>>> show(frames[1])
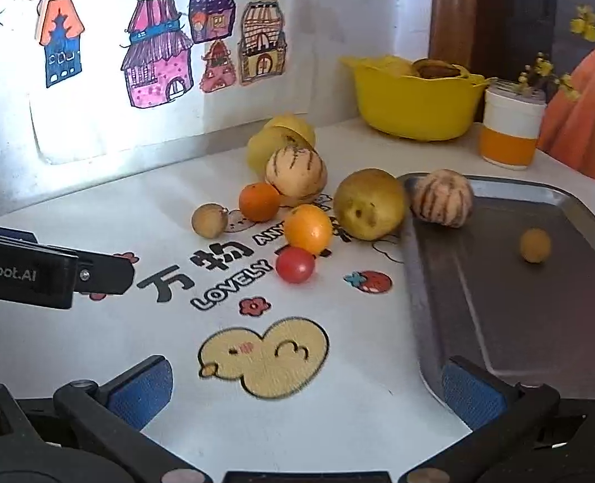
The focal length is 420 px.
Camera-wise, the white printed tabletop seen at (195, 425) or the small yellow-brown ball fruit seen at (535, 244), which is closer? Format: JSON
{"estimate": "white printed tabletop"}

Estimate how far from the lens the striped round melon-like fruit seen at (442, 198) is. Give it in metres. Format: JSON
{"estimate_m": 0.305}

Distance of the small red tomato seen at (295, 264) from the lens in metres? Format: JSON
{"estimate_m": 0.250}

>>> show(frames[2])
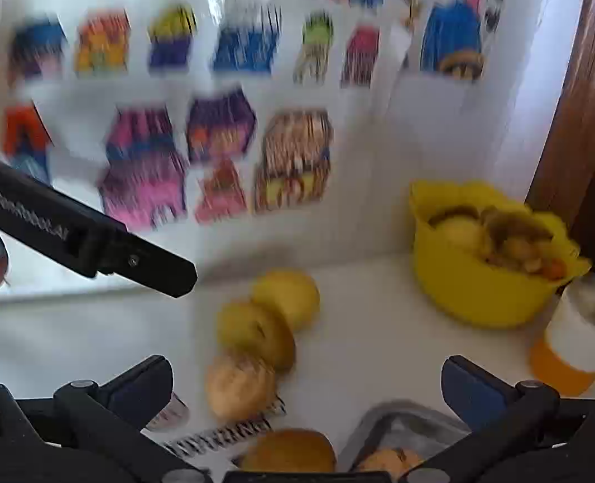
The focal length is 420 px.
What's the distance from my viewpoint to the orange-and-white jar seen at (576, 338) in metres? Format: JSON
{"estimate_m": 0.298}

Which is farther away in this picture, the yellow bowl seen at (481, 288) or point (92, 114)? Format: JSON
{"estimate": "yellow bowl seen at (481, 288)"}

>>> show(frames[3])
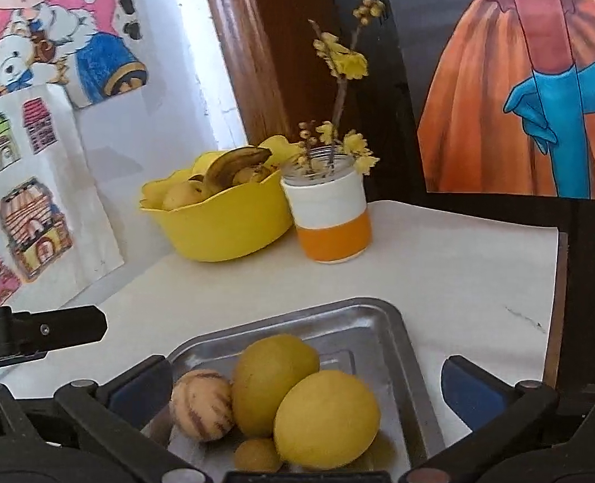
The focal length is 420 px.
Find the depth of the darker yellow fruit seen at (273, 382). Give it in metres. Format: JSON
{"estimate_m": 0.240}

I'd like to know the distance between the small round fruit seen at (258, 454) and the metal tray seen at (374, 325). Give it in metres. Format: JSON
{"estimate_m": 0.136}

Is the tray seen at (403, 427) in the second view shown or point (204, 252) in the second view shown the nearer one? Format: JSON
{"estimate": "tray seen at (403, 427) in the second view shown"}

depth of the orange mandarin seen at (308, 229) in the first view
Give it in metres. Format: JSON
{"estimate_m": 0.271}

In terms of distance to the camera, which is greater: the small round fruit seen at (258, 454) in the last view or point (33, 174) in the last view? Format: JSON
{"estimate": "point (33, 174) in the last view"}

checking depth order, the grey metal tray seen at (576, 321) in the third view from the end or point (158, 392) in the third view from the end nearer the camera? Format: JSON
{"estimate": "point (158, 392) in the third view from the end"}

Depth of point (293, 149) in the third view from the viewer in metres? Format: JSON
{"estimate_m": 0.501}

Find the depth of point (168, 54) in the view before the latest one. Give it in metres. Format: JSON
{"estimate_m": 0.271}

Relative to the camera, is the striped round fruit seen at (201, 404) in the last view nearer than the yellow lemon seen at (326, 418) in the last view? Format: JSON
{"estimate": false}

